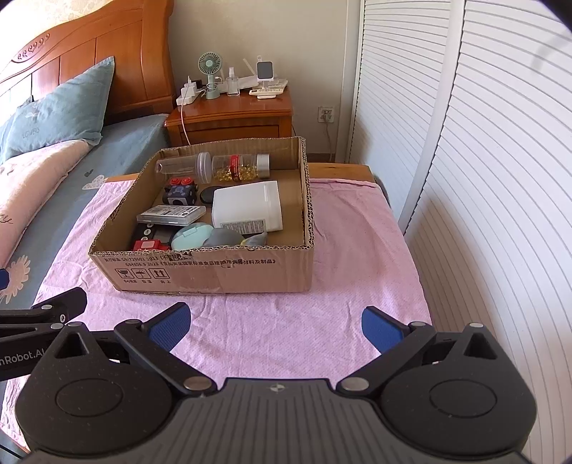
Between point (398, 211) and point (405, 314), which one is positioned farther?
point (398, 211)

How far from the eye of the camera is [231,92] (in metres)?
0.996

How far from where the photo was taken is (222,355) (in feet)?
0.829

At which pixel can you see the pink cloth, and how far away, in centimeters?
(358, 249), 33.9 centimeters

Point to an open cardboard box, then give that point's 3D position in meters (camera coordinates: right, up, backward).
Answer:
(215, 272), at (-0.064, -0.028, -0.265)

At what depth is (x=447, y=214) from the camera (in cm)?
48.6

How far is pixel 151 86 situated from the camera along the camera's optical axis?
89.8cm

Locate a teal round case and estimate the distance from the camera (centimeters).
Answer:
[190, 235], 31.3 centimeters

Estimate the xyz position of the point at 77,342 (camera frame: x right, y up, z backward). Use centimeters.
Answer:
(-7.1, -3.4, -7.0)

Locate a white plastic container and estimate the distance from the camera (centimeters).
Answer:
(247, 208), 31.1 centimeters

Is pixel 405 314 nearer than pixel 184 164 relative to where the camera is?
Yes

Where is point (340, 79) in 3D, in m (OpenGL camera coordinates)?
(0.302, 0.809, -1.095)

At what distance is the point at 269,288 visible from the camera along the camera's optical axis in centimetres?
28.3

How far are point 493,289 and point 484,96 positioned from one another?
0.332 meters

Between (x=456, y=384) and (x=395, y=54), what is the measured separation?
931 mm

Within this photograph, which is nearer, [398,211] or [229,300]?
[229,300]

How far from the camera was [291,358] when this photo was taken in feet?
0.818

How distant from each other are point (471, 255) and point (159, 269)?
507mm

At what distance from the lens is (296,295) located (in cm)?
29.7

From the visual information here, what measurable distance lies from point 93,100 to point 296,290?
3.630 feet

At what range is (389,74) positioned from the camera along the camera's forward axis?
71.4 centimetres
